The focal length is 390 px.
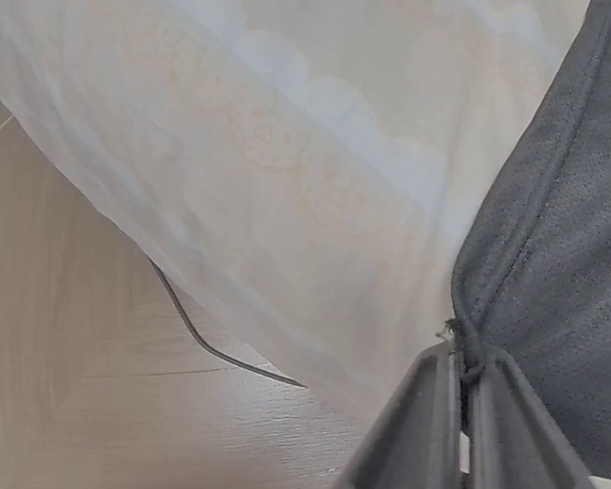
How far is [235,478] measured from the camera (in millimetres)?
498

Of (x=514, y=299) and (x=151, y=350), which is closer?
(x=514, y=299)

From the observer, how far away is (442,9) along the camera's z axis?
119 millimetres

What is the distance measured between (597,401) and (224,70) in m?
0.15

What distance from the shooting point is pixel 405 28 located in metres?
0.12

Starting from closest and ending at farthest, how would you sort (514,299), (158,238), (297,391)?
(514,299) < (158,238) < (297,391)

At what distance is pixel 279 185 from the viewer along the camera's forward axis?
4.47 inches

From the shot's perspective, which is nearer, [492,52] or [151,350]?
[492,52]

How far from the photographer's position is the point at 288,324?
5.24 inches

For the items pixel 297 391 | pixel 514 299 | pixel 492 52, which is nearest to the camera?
pixel 514 299

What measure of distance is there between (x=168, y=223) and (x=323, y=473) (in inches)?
18.74

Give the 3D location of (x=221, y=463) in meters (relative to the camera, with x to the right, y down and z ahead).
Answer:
(-0.119, 0.275, 0.501)

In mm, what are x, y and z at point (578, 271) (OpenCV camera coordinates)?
(74, 11, 92)

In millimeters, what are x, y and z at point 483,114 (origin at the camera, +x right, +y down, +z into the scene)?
(54, -40, 108)

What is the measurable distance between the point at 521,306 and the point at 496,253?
16 mm

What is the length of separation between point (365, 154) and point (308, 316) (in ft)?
0.17

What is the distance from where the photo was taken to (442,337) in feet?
0.34

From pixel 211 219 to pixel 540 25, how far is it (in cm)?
14.1

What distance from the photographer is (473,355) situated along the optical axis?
0.09 m

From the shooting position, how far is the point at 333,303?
0.12m

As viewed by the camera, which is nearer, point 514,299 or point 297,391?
point 514,299

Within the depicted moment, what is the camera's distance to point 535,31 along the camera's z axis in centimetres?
11.5
